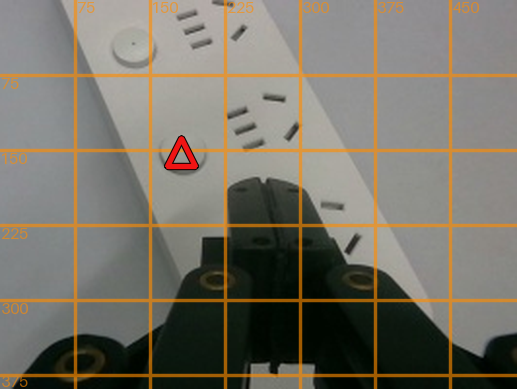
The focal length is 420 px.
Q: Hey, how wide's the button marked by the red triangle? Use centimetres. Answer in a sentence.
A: That'd be about 1.4 cm.
